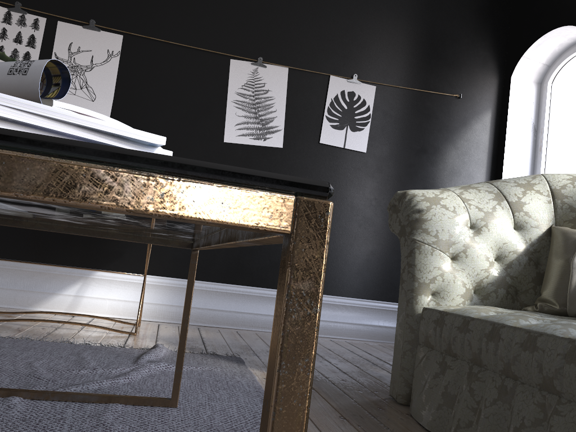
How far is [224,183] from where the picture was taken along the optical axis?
0.95ft

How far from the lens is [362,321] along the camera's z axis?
4005 mm

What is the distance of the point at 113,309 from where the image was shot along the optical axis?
11.7 ft

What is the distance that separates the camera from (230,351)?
282 cm

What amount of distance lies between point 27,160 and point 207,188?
0.31 ft

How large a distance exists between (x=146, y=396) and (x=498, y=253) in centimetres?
157

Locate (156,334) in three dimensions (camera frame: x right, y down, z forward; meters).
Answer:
(-0.81, 0.67, 3.05)

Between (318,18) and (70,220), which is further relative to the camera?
(318,18)

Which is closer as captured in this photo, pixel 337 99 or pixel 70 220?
pixel 70 220

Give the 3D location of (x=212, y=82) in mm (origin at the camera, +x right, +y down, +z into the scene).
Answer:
(-583, -1103, 3846)

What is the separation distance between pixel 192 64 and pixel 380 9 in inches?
65.8

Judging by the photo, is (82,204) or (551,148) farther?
(551,148)

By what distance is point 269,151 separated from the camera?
12.9ft

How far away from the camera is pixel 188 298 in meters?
1.67

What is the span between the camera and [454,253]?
2.16 m

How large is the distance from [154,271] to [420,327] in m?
2.25

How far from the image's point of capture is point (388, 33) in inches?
166

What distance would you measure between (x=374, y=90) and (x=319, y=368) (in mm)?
2461

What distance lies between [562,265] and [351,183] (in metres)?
2.22

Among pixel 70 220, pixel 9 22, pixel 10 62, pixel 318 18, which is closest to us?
pixel 10 62

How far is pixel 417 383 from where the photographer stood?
1.97m

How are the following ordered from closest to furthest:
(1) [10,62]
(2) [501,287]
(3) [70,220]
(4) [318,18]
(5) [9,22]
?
(1) [10,62] → (3) [70,220] → (2) [501,287] → (5) [9,22] → (4) [318,18]

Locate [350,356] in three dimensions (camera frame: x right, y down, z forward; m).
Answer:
(0.39, 0.82, 3.15)
